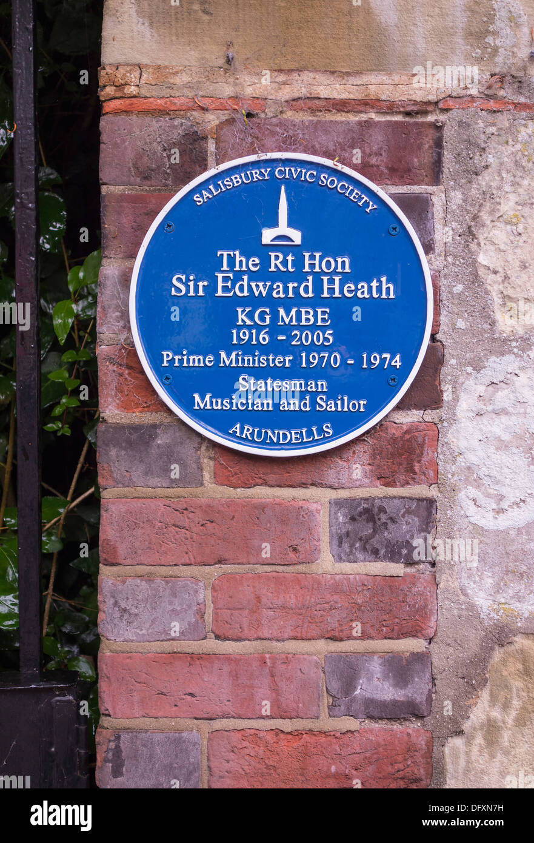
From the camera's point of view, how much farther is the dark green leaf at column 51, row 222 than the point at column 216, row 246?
6.0 inches
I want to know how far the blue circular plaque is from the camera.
30.1 inches
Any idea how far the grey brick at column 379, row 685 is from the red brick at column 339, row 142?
20.8 inches
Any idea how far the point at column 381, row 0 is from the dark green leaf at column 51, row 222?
16.8 inches
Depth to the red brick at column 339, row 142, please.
30.4 inches
